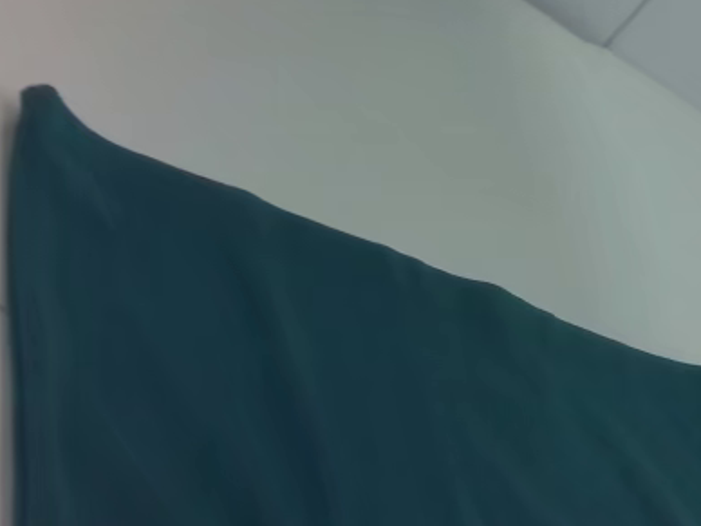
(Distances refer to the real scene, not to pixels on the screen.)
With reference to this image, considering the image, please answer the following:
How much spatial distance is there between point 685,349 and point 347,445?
299 millimetres

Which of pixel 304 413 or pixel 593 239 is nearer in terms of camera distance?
pixel 304 413

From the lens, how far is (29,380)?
0.996 ft

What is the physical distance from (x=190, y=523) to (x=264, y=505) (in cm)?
2.8

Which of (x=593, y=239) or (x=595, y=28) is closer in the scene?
(x=593, y=239)

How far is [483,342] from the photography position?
45.9 centimetres

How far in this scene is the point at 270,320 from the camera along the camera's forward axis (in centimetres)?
38.4

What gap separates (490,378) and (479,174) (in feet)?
0.589

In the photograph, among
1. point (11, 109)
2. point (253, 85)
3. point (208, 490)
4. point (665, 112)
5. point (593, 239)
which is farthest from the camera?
point (665, 112)

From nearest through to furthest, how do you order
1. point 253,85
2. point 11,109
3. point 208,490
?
1. point 208,490
2. point 11,109
3. point 253,85

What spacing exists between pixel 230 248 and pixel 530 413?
14.0 cm

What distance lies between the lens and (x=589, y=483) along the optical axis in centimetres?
42.8

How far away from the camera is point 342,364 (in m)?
0.392

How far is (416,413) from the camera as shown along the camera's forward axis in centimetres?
39.8

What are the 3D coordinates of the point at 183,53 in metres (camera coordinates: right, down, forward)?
(-0.073, -0.092, 0.489)

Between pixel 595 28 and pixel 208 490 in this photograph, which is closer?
pixel 208 490

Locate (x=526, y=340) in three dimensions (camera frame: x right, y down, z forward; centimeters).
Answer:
(7.8, 3.4, 48.2)

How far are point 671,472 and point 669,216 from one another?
306 mm

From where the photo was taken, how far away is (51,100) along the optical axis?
384 mm

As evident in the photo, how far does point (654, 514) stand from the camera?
0.439m

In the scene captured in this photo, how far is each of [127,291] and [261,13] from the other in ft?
0.839

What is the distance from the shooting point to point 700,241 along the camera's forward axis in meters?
0.738

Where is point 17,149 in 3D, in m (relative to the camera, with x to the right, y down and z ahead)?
(-0.108, -0.037, 0.368)
